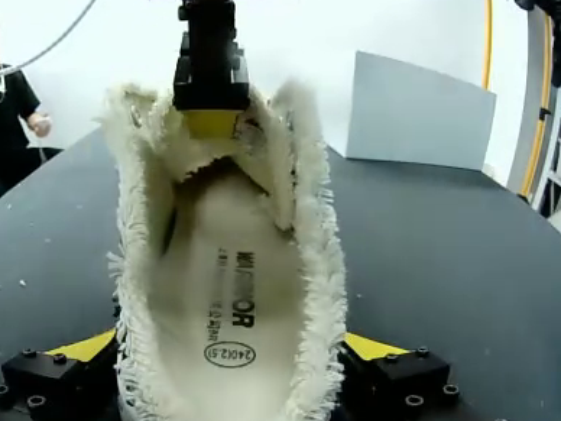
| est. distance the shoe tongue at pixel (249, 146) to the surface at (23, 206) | 0.23 metres. |
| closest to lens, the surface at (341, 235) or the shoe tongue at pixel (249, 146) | The shoe tongue at pixel (249, 146). |
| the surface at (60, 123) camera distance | 1.30 metres. |
